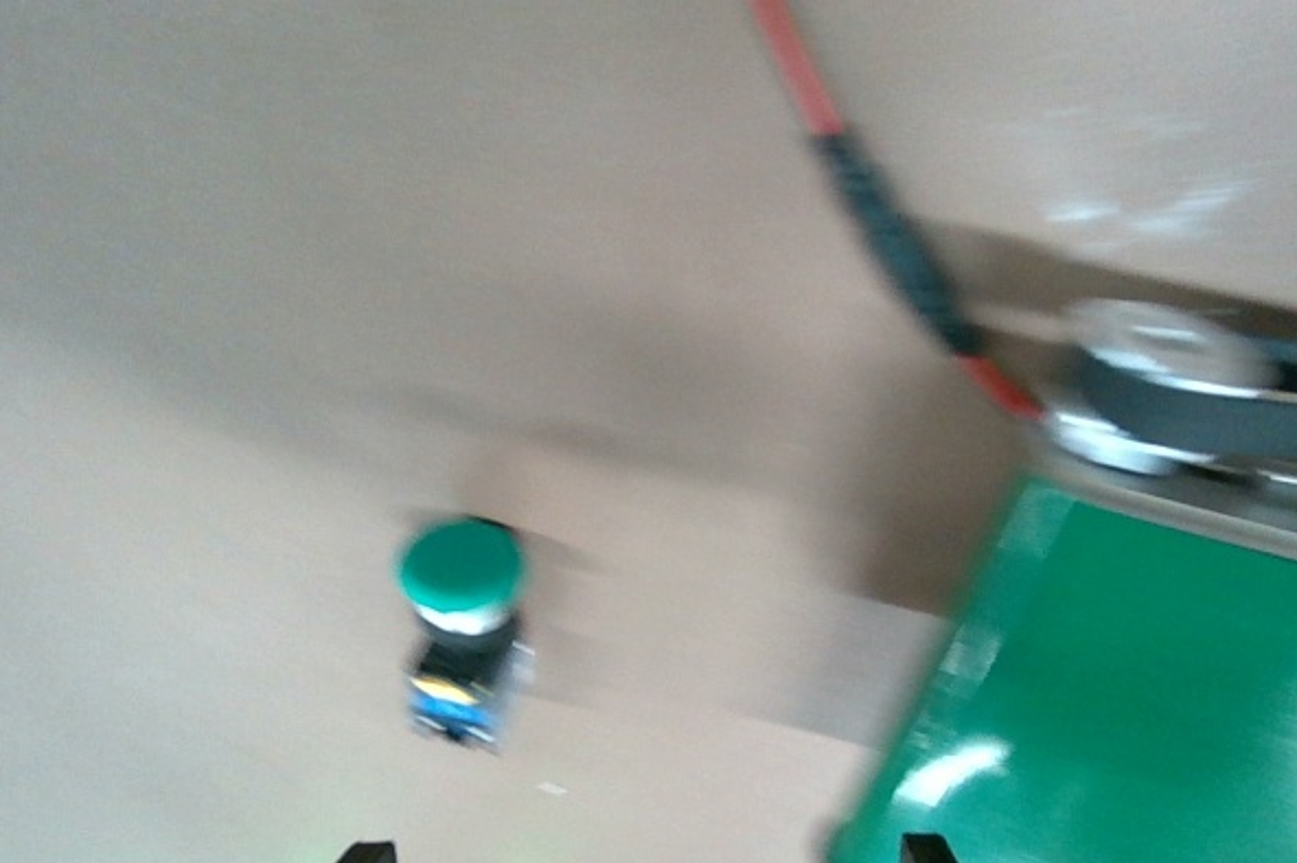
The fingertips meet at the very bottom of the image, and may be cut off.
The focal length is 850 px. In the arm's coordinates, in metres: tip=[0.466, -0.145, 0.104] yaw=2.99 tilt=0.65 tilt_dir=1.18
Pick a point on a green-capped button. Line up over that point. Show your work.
Green-capped button: pixel (465, 568)
Going straight down, the gripper lands at: (740, 493)
Error right in the image ≈ -0.081 m
Error up in the image ≈ -0.022 m
Image right, in the arm's axes = (cos(yaw), sin(yaw)) = (cos(2.99), sin(2.99)) = (-0.989, 0.151)
Image up, in the arm's axes = (-sin(yaw), cos(yaw)) = (-0.151, -0.989)
Move = error right × image right + error up × image up = -0.081 × (-0.989, 0.151) + (-0.022) × (-0.151, -0.989) = (0.083, 0.010) m
New position = tip + move = (0.466, -0.145) + (0.083, 0.010) = (0.549, -0.135) m
Length of the move = √(0.083² + 0.010²) = 0.084 m
Lined up before moving (within 0.02 m)? 0.084 ≥ 0.02, so no
